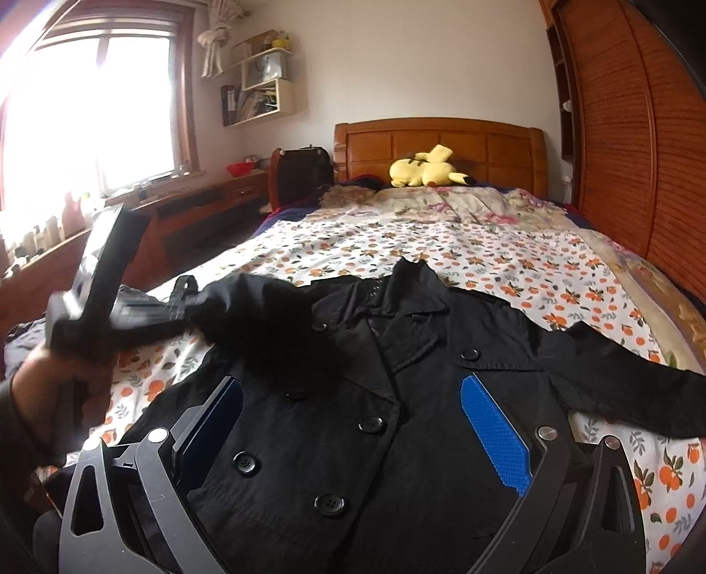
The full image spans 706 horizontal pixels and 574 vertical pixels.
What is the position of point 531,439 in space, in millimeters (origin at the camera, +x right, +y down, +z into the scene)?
(54, 42, 61)

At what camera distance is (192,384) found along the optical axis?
0.291m

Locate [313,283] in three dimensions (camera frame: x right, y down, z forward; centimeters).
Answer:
(-7.6, -3.4, 51.5)

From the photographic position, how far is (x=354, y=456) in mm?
213

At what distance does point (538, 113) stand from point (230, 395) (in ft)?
7.127

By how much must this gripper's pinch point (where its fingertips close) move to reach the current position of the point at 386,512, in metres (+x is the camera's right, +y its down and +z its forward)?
(0.024, 0.123, 0.029)

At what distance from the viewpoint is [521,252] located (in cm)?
62.8

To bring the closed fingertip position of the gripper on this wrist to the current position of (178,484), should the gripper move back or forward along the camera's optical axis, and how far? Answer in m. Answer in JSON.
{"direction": "back", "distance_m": 0.077}

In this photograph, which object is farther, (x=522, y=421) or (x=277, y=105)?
(x=277, y=105)

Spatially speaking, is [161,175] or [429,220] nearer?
[429,220]

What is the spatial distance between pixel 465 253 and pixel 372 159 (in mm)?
1325

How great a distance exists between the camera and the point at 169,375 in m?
0.339

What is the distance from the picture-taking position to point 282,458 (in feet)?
0.708

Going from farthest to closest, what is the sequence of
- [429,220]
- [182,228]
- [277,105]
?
[277,105] > [182,228] > [429,220]

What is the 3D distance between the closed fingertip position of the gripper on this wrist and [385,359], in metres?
0.220

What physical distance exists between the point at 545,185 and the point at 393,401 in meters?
1.840

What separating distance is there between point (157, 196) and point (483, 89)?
7.400 feet

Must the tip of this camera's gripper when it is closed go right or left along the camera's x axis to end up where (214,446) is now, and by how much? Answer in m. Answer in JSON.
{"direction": "left", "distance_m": 0.051}

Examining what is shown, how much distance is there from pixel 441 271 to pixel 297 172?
109.0 cm

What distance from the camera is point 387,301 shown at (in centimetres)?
44.6

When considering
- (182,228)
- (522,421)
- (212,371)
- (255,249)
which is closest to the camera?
(522,421)

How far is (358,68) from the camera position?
144.3 centimetres

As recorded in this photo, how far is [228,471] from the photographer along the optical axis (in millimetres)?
199

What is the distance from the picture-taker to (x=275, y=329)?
1.231ft

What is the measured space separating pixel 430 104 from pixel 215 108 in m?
1.653

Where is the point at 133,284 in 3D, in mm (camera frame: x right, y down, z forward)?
(-998, -74, 936)

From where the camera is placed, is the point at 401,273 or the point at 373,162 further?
the point at 373,162
